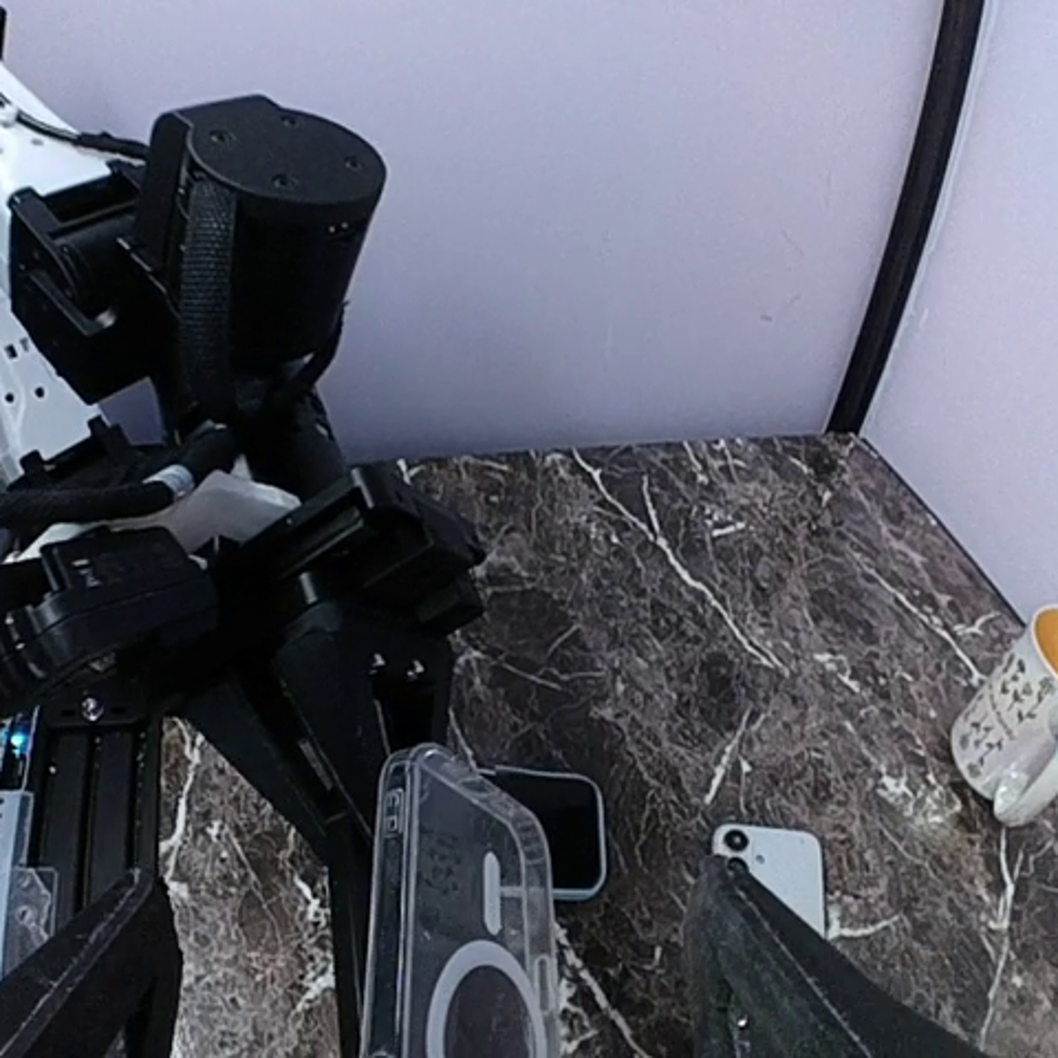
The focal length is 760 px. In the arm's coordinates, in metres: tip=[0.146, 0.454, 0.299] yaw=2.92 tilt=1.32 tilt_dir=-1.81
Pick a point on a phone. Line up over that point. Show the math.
Phone: pixel (567, 803)
Spot straight below the gripper: below the image
Error right in the image ≈ 0.094 m
Error up in the image ≈ 0.175 m
Image right, in the arm's axes = (cos(yaw), sin(yaw)) = (cos(2.92), sin(2.92)) = (-0.976, 0.220)
Image up, in the arm's axes = (-sin(yaw), cos(yaw)) = (-0.220, -0.976)
Move = error right · image right + error up · image up = 0.094 · (-0.976, 0.220) + 0.175 · (-0.220, -0.976) = (-0.130, -0.150) m
Goal = tip + move = (0.146, 0.454) + (-0.130, -0.150) = (0.016, 0.304) m
Length of the move = √((-0.130)² + (-0.150)²) = 0.198 m
Lined up before moving (within 0.02 m)? 0.198 ≥ 0.02, so no
